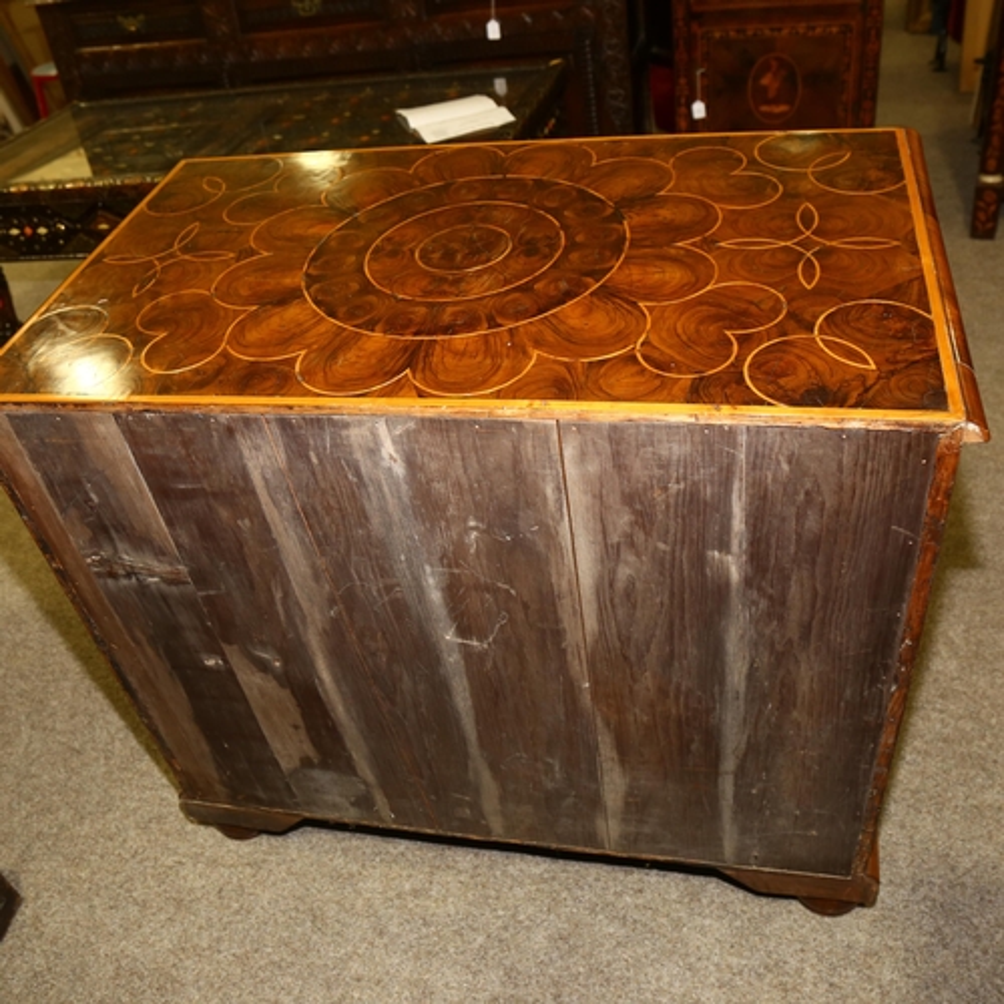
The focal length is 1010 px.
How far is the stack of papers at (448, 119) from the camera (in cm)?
207.4
